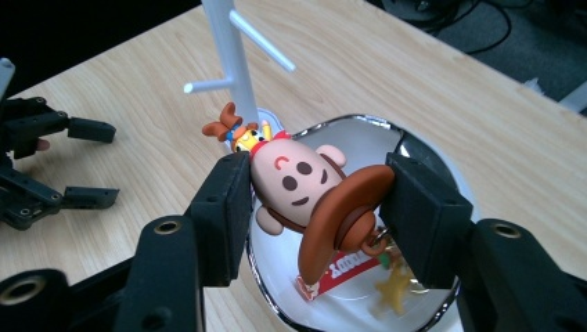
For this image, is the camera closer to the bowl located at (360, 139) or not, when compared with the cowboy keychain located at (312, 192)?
no
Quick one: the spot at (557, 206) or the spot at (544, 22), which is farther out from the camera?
the spot at (544, 22)
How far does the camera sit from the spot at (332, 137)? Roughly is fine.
0.20m
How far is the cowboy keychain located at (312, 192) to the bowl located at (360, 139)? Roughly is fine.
0.11m
